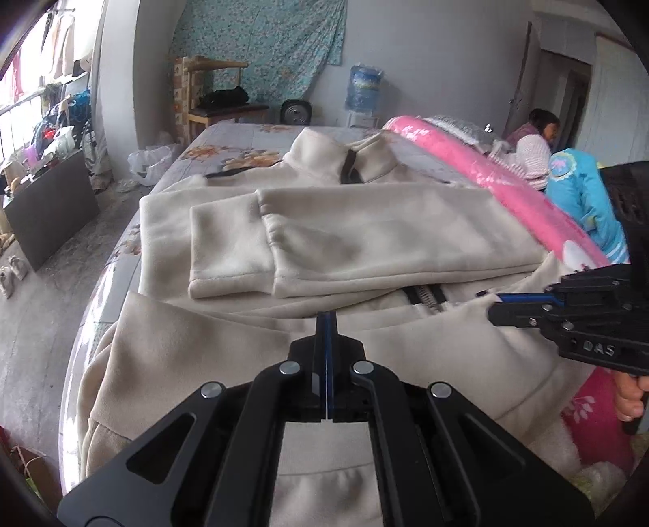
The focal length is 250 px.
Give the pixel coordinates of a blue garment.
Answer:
(580, 191)

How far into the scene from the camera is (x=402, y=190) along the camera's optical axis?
11.89 inches

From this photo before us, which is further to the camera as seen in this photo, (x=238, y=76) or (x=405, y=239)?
(x=238, y=76)

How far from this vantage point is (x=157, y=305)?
127 millimetres

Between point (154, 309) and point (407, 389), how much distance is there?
143mm

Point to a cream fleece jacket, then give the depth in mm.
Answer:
(365, 227), 250 mm

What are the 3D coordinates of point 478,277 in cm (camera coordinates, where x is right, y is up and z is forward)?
(15.2, -1.9, 21.5)

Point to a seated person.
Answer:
(551, 127)

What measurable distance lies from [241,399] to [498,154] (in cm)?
89.9

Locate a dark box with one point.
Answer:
(49, 207)

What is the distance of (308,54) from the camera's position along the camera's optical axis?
4.698ft

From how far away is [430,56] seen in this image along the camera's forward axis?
1.511m

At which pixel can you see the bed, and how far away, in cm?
(227, 138), 46.8 cm

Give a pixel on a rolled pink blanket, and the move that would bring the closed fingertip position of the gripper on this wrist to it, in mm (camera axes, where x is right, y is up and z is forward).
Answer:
[507, 195], offset (383, 169, 281)

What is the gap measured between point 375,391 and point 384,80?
226.8cm

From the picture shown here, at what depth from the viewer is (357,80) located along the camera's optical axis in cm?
150.5

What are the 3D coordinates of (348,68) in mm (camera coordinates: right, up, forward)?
(176, 1521, 1564)

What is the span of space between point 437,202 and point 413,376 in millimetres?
245

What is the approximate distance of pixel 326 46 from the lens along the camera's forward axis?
4.619ft

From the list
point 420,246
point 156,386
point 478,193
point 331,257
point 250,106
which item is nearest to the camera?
point 156,386

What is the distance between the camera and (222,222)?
0.207 meters

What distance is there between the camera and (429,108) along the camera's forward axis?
1.868m

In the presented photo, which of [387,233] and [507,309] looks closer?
[507,309]
